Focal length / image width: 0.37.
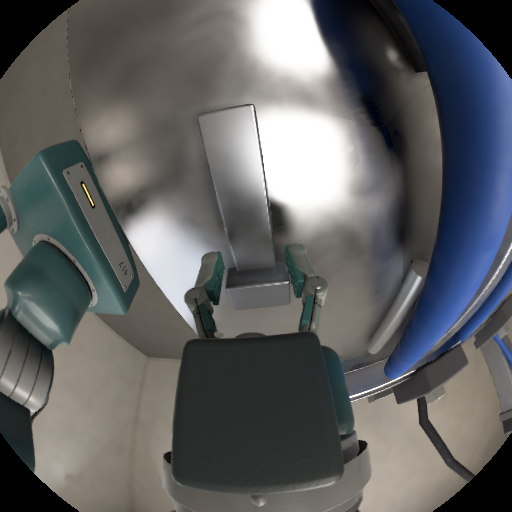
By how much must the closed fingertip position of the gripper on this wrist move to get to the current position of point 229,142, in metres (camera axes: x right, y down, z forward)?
(-0.012, -0.063, -0.038)

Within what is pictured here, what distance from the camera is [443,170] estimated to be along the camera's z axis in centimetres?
6.8

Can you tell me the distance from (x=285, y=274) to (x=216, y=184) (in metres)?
0.074

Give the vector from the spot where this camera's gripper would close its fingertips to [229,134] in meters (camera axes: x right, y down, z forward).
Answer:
(-0.012, -0.067, -0.041)

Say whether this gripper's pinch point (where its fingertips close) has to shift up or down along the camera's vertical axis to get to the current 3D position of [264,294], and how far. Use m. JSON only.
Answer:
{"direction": "down", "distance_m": 0.021}

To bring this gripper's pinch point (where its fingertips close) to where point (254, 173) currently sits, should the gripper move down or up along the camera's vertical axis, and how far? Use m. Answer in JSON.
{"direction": "up", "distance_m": 0.050}

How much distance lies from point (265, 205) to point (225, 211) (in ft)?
0.078

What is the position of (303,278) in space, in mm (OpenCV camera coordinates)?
(26, 13, 101)

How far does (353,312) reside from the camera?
224 millimetres

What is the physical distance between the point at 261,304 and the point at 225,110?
128mm

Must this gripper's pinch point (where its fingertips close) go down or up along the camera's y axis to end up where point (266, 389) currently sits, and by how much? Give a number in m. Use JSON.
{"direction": "down", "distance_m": 0.019}

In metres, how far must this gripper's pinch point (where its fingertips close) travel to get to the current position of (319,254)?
0.068

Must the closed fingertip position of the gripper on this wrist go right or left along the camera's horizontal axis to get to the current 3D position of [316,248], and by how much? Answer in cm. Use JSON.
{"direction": "right", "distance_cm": 5.2}

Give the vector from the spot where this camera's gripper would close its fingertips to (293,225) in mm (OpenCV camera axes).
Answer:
(29, -29, 18)

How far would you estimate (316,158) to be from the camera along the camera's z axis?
0.106 meters

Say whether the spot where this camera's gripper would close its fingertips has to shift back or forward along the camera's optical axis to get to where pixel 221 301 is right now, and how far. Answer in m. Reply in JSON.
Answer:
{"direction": "forward", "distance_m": 0.072}

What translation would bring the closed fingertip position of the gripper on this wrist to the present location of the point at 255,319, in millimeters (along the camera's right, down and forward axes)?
(0, 70, 96)

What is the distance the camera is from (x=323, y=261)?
6.39 inches

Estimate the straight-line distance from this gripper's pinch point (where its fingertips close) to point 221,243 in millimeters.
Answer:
40

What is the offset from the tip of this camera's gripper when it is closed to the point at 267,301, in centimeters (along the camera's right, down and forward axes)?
(0.9, 2.8, 1.5)
